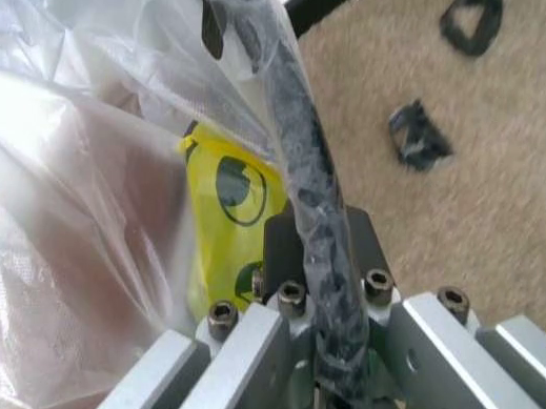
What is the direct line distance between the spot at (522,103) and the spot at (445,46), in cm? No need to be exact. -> Looks like 9 cm.
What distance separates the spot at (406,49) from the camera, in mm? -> Maybe 418 mm.
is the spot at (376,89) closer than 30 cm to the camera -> No.
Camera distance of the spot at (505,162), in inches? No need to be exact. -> 14 in, roughly.
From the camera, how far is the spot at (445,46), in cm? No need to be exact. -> Roughly 40 cm.
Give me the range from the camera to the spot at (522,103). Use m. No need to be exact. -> Around 0.35 m.
